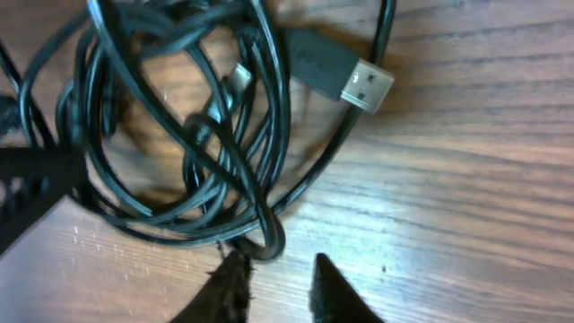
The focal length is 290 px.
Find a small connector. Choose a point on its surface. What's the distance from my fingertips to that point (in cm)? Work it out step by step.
Where the fingertips would meet: pixel (284, 267), depth ≈ 9.5 cm
Small connector: pixel (327, 66), depth ≈ 9.4 cm
Ahead = object depth − fingertip depth = 9.4 − 9.5 = -0.1 cm
Right of the fingertips ≈ 1.4 cm
Down from the fingertips ≈ -6.5 cm
Total distance = √(ahead² + right² + down²) = √((-0.1)² + 1.4² + (-6.5)²) = 6.6 cm
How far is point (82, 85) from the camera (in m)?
0.124
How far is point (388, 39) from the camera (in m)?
0.102
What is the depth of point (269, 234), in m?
0.112
